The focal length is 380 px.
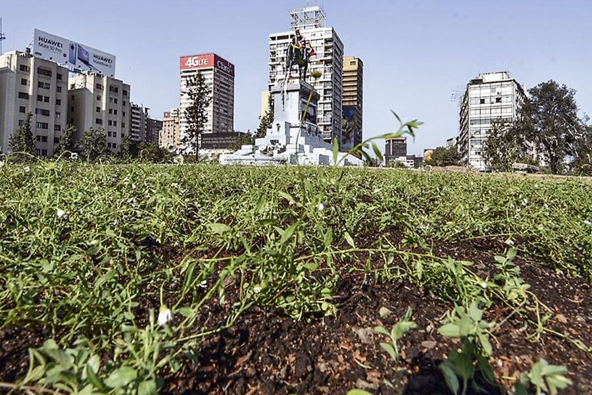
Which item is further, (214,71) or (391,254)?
(214,71)

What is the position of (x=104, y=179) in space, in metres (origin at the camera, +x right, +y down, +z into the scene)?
(-1.26, -0.12, 2.48)

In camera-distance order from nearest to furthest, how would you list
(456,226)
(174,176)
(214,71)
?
(456,226)
(174,176)
(214,71)

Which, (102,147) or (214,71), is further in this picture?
(214,71)

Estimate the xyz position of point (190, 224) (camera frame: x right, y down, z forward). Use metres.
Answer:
(-0.50, 0.13, 1.78)

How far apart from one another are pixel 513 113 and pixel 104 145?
53368mm

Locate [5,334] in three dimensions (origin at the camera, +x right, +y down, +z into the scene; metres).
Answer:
(-0.73, 0.34, 0.95)

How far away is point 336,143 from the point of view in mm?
771

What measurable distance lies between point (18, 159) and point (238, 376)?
17.5ft

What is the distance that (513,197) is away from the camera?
2281 millimetres

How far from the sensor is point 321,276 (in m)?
1.16

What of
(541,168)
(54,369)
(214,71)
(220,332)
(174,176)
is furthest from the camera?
(214,71)

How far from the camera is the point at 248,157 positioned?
16.8 metres

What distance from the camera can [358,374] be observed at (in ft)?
2.79

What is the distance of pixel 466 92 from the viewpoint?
2459 inches

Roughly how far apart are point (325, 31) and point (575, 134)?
4625cm

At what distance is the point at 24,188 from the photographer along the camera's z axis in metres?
1.99

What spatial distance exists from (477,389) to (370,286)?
0.68 meters

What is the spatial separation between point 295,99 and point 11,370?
68.6ft

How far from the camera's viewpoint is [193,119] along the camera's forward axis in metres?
28.2

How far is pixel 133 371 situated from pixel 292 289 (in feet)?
1.93

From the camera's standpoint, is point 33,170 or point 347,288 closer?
point 347,288

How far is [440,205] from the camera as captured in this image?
2.24 meters
